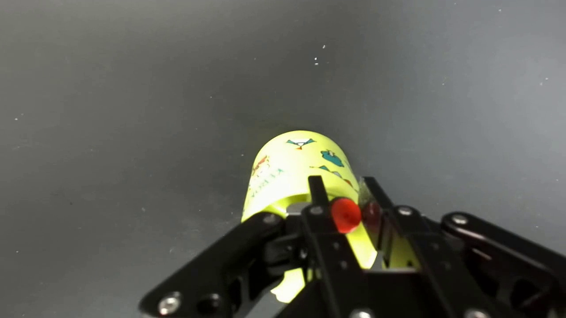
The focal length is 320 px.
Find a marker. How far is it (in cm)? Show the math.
Pixel: (346, 215)
Edges: (339, 198), (353, 230)
Apparent size = √((353 - 339)² + (230 - 198)²) = 35 px
Physical size ≈ 1.8 cm
Depth = focal length · physical size / apparent size = 320 · 1.8 / 35 = 16.5 cm
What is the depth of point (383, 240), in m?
0.134
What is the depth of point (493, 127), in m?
0.271
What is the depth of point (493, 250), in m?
0.105
